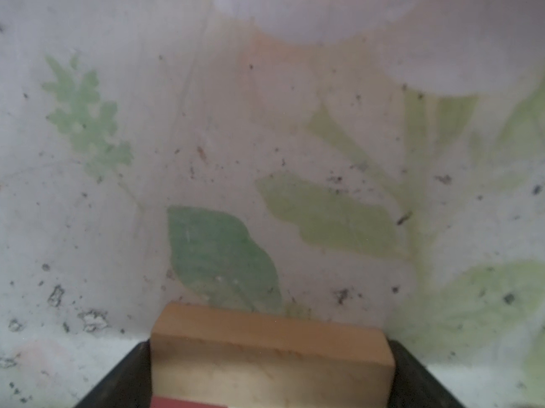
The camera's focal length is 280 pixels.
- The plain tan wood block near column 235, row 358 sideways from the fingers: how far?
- 0.009 meters to the left
